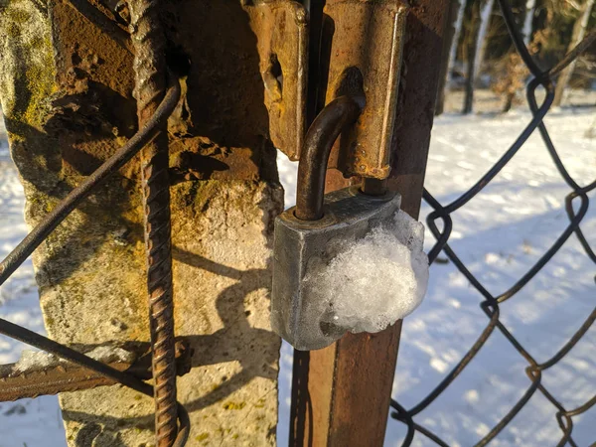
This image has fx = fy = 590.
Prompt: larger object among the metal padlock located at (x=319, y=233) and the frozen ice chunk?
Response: metal padlock

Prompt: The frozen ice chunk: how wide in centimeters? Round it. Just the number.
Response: 3

